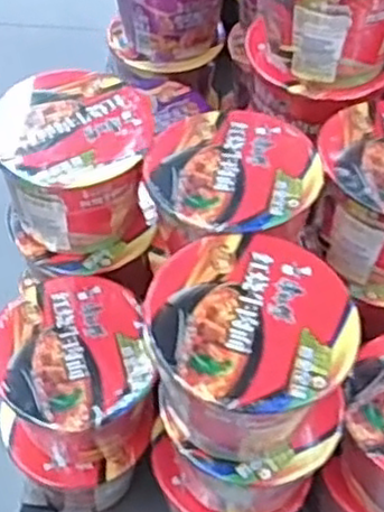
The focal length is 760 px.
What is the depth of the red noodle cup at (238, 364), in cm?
52.8
